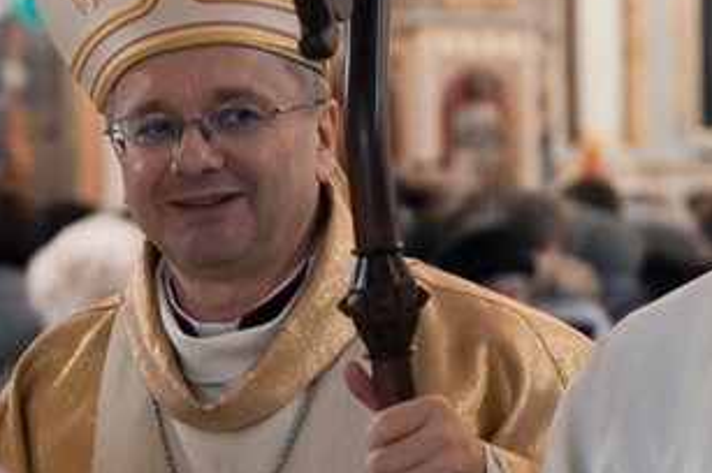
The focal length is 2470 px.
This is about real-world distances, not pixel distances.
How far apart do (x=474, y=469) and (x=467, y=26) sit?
15472 millimetres

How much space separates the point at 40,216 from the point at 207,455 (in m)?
3.05

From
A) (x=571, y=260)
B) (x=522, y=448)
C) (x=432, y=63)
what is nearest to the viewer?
(x=522, y=448)

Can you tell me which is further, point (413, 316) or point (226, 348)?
point (226, 348)

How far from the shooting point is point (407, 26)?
1800 cm

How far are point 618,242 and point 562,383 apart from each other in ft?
10.4

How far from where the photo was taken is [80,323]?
155 inches

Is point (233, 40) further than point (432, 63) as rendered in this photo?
No

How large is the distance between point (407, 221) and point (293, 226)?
4.42 meters

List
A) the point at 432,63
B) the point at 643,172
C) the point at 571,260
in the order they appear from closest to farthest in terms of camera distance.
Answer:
the point at 571,260 < the point at 432,63 < the point at 643,172

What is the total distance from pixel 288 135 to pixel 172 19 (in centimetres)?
31

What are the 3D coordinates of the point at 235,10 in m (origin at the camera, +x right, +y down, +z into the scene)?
(-0.18, -0.34, 3.66)

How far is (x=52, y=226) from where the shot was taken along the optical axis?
6.61 m

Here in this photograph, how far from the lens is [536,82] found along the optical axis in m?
19.0

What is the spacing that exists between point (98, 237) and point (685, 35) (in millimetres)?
18159

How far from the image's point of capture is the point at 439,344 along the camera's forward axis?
136 inches

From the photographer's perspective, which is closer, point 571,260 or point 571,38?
point 571,260

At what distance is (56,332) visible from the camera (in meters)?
3.94

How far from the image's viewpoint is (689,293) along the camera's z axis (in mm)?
2889

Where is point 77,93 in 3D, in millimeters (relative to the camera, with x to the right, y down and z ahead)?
(-1430, -732, 12663)

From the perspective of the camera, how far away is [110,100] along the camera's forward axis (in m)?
3.69

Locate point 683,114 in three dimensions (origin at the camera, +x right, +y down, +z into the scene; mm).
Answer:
(3017, -1123, 22764)

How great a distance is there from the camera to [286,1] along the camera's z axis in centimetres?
370
